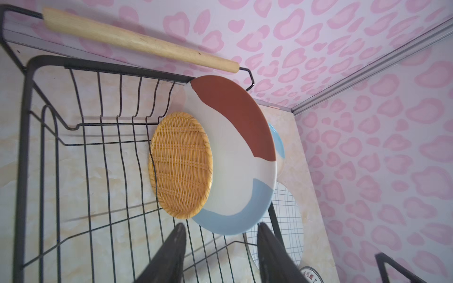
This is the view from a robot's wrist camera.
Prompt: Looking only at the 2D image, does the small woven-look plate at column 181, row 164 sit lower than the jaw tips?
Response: no

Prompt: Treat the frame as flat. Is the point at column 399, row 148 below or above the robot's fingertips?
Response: above

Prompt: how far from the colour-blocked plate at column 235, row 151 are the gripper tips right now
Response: 5.9 inches

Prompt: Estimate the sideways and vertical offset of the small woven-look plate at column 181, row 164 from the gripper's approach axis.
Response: left: 2.8 inches / down: 3.2 inches

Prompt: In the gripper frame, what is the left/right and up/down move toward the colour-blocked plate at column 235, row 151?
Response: right: 1.0 inches / down: 1.3 inches

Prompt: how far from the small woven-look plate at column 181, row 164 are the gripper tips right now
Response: 8.5 inches

